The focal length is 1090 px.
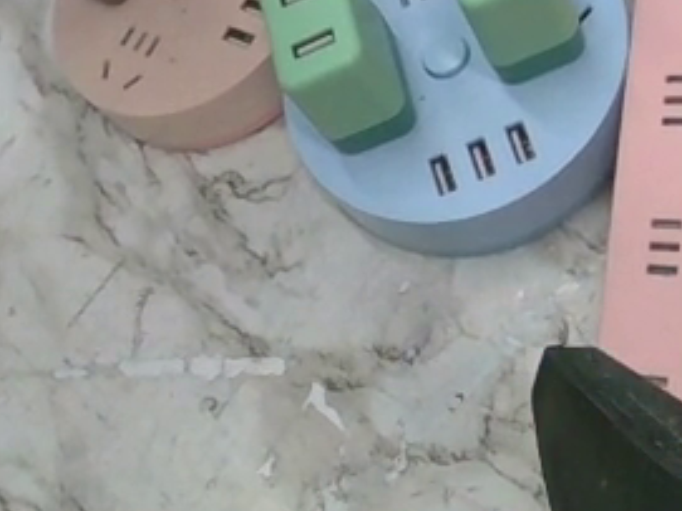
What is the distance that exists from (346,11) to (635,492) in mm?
207

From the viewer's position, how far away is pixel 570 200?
322 mm

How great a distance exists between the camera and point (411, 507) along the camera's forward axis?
32.0 cm

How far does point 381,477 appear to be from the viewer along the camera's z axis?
32.6cm

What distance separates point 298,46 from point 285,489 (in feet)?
0.44

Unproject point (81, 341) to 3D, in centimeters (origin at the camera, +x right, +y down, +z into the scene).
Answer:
(-9.2, 3.0, 38.4)

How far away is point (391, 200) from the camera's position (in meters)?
0.32

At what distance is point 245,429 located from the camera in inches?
13.72

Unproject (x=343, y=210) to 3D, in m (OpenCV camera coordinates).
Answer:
(0.000, -0.015, 0.360)

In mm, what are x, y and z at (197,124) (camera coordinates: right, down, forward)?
(-49, -45, 372)

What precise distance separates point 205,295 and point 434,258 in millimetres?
81

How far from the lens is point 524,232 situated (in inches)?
12.82

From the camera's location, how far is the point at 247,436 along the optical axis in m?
0.35

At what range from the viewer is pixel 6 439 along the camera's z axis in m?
0.38

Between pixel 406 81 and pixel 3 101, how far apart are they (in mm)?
189

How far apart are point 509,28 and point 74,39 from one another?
7.02 inches

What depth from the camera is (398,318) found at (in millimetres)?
340
